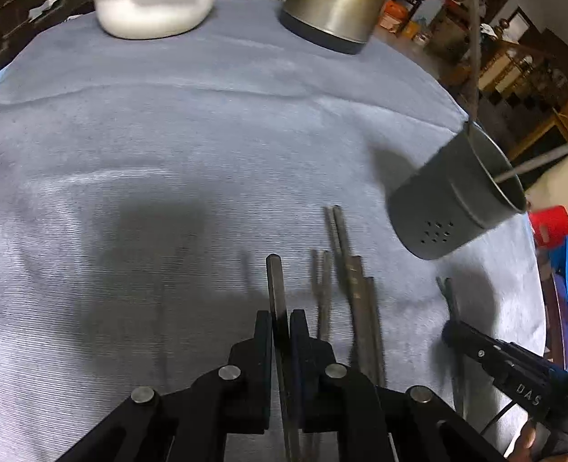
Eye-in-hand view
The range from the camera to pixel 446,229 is 17.0 centimetres.
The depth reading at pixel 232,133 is 20.6 centimetres.
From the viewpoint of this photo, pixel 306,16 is 31.3 centimetres away.
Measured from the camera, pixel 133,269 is 13.8 centimetres away.
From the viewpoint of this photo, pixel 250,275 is 16.1 centimetres away.
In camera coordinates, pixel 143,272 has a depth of 13.9 centimetres.
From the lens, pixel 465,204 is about 14.9 centimetres away.
